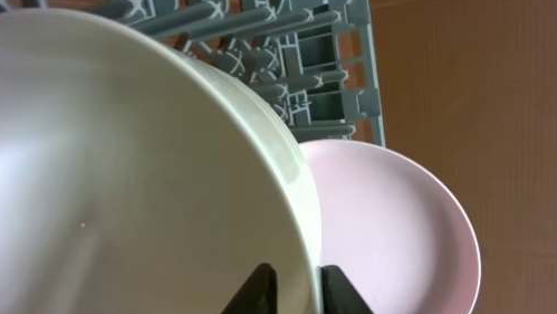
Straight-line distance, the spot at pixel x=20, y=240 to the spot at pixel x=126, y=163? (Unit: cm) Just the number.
4.0
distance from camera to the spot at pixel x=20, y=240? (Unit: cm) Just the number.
12.0
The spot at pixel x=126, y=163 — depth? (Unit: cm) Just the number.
13.3
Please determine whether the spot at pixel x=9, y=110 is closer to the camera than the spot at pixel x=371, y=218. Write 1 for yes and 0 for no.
1
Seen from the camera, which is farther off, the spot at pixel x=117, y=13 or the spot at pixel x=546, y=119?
spot at pixel x=546, y=119
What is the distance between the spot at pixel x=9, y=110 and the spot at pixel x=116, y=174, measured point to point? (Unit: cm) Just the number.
3.8
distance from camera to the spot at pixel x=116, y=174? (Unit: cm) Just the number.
13.4
